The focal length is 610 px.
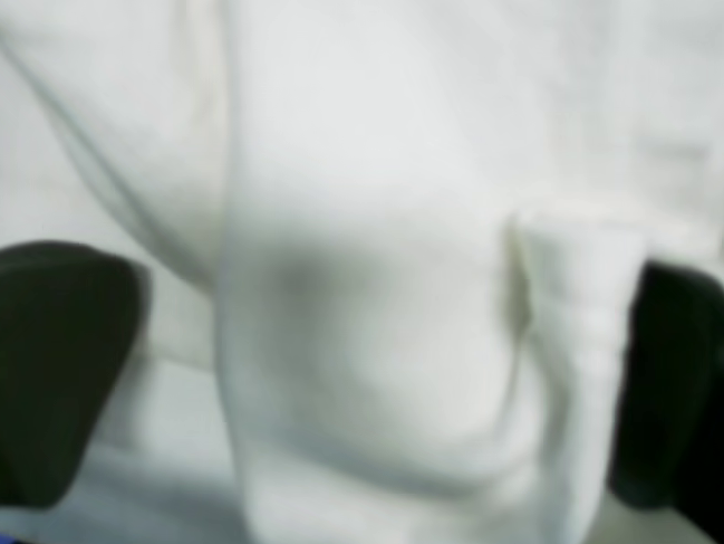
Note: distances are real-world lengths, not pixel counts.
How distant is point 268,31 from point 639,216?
8.7 centimetres

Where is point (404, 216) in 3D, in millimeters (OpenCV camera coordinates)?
(8, -11, 127)

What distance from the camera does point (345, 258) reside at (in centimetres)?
12.5

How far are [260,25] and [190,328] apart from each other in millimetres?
70

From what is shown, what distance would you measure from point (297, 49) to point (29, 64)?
59 mm

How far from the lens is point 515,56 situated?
13.2 cm

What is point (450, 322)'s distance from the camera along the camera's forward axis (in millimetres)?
125

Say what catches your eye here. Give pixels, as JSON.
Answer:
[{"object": "shirt", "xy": [397, 370]}]

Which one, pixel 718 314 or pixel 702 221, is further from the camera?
pixel 702 221

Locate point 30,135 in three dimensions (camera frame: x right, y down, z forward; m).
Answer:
(-0.076, -0.031, 0.139)

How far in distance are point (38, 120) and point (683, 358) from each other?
0.454 ft

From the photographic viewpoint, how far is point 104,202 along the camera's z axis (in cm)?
14.7

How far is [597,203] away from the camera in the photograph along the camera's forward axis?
132 mm

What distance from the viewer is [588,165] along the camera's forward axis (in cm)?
13.1

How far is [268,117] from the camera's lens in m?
0.130

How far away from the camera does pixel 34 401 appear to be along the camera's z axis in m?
0.103

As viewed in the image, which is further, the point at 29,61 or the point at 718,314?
the point at 29,61
